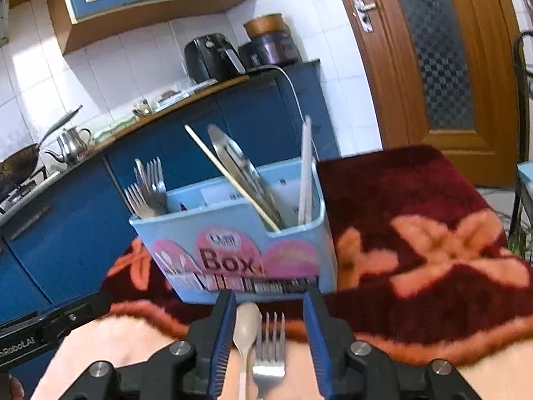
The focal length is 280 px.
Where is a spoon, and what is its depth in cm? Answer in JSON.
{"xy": [248, 322], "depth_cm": 24.4}
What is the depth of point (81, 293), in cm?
66.3
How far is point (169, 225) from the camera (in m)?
0.240
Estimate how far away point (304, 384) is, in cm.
18.0
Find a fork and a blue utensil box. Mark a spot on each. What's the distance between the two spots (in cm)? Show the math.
Fork: at (268, 366), depth ≈ 20.1 cm
Blue utensil box: at (205, 248), depth ≈ 24.5 cm
Gap across the image ≈ 10.8 cm
Depth gap = 24.5 - 20.1 = 4.4 cm
Total distance = sqrt(gap across the image^2 + depth gap^2) = sqrt(10.8^2 + 4.4^2) = 11.7 cm
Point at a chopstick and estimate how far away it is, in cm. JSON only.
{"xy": [221, 167], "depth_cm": 26.0}
